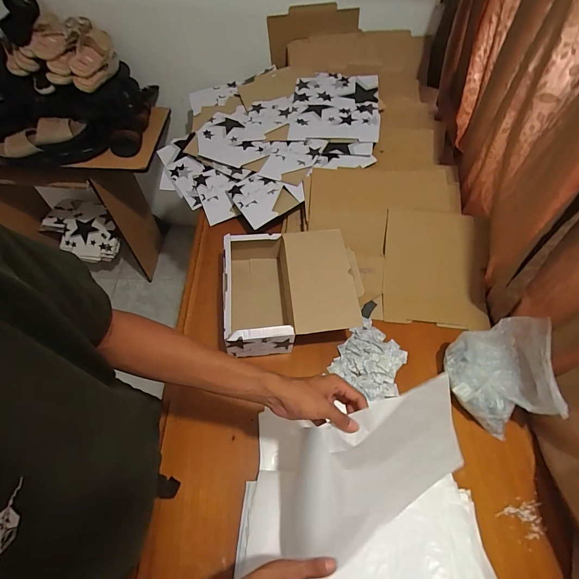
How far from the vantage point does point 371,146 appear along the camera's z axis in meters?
1.007

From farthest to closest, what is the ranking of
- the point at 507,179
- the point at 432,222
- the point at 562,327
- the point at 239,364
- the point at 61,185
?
the point at 61,185 → the point at 432,222 → the point at 507,179 → the point at 562,327 → the point at 239,364

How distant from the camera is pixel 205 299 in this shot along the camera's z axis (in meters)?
0.841

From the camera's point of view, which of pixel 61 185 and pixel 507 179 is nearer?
pixel 507 179

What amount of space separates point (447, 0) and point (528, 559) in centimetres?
152.2

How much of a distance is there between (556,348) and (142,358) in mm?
739

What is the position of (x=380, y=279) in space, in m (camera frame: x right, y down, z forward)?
(0.241, -0.026, 0.871)

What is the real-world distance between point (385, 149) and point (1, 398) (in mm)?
1075

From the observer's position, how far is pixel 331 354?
771 mm

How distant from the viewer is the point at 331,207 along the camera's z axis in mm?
946

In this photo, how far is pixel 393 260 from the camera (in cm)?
88.5

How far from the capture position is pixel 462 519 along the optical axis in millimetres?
580

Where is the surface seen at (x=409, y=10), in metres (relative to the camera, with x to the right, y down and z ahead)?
(0.429, -0.996, 1.171)

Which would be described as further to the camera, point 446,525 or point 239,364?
point 446,525

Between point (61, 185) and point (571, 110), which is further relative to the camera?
point (61, 185)

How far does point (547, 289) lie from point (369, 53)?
1041 millimetres

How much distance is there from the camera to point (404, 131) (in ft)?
3.558

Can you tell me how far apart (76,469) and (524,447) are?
2.583 feet

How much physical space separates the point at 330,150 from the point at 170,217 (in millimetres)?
1322

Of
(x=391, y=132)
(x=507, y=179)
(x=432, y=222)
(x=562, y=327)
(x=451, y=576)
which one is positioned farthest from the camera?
(x=391, y=132)

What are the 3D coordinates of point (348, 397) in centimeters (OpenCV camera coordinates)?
(8.4, 15.4, 46.9)

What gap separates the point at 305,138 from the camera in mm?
1034

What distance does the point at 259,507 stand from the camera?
58.4 centimetres
